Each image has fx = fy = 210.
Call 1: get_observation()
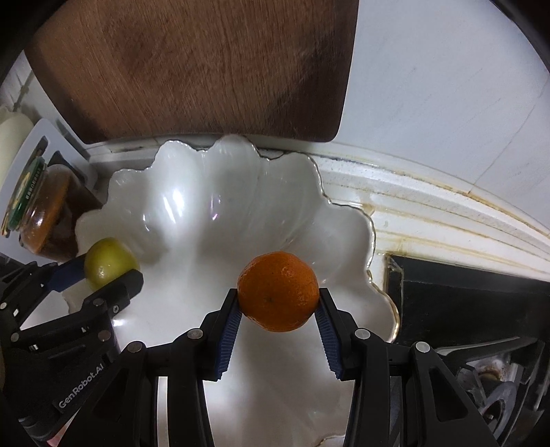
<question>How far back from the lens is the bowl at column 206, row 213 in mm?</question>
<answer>191</answer>
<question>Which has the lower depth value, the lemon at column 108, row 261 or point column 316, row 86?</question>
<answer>point column 316, row 86</answer>
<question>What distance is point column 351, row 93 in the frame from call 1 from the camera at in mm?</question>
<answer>109</answer>
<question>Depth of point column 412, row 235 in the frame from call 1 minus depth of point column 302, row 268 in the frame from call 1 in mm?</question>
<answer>78</answer>
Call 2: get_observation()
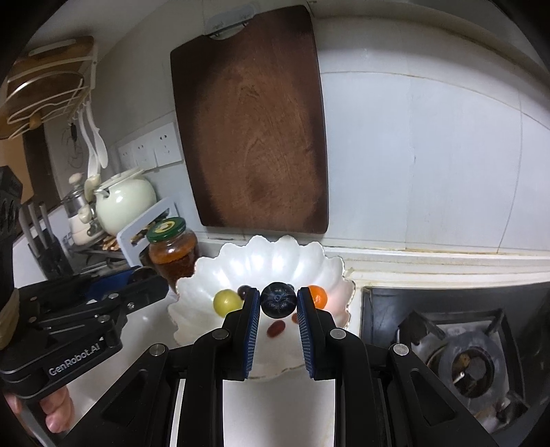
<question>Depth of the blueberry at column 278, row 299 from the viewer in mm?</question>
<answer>119</answer>
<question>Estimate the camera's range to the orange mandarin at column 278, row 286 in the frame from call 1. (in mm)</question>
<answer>98</answer>
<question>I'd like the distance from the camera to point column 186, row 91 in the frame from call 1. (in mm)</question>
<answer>94</answer>
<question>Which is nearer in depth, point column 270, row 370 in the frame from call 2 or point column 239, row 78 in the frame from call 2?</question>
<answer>point column 270, row 370 in the frame from call 2</answer>
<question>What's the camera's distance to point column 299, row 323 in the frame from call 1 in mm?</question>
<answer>99</answer>
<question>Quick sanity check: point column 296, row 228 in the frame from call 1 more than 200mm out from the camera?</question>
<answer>Nope.</answer>
